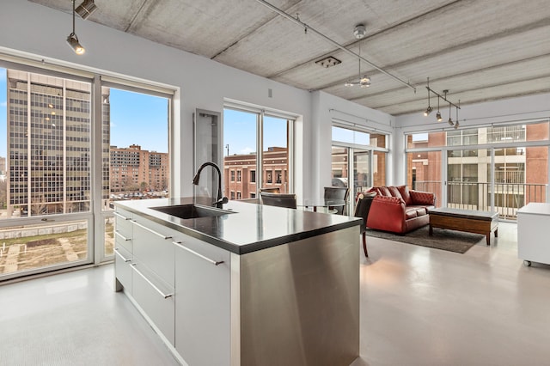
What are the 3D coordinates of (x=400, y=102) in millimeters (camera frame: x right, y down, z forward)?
(3110, -1985, 7000)

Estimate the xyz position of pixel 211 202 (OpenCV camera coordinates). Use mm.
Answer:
(-595, 182, 2668)

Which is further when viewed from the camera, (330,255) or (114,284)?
(114,284)

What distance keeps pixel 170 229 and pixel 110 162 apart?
258cm

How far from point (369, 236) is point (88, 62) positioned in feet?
16.1

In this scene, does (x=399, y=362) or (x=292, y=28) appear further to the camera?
(x=292, y=28)

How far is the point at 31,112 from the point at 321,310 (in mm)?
3723

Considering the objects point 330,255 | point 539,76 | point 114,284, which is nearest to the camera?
point 330,255

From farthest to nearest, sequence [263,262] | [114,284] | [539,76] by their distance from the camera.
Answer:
[539,76]
[114,284]
[263,262]

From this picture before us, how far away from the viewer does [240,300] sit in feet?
3.88

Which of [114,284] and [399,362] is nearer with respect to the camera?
[399,362]

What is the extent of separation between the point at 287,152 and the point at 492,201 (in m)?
5.41

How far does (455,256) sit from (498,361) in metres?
2.48

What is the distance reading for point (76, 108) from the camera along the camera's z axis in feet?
11.4

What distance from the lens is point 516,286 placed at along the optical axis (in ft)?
9.57

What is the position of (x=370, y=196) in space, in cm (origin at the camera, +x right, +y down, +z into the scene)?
(139, 19, 411)

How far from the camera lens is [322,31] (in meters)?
3.52

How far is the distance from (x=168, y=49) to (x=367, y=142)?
5.54 metres

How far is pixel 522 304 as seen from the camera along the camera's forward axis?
8.24 feet

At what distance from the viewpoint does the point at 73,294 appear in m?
2.71

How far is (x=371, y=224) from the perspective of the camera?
5559mm

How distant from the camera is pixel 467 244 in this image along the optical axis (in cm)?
456

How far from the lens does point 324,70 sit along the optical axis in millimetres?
4898
